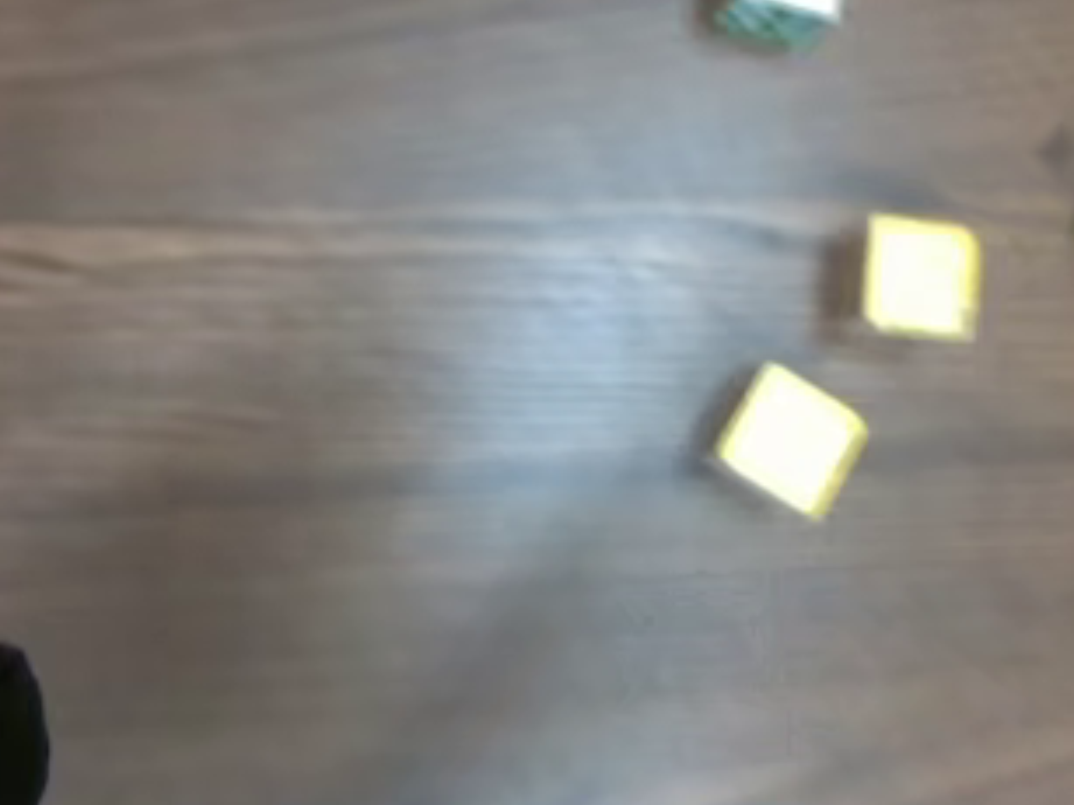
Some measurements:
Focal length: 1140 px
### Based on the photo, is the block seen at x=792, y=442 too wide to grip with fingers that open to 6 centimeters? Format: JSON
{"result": false}

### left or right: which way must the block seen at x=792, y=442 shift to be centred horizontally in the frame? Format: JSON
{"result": "left"}

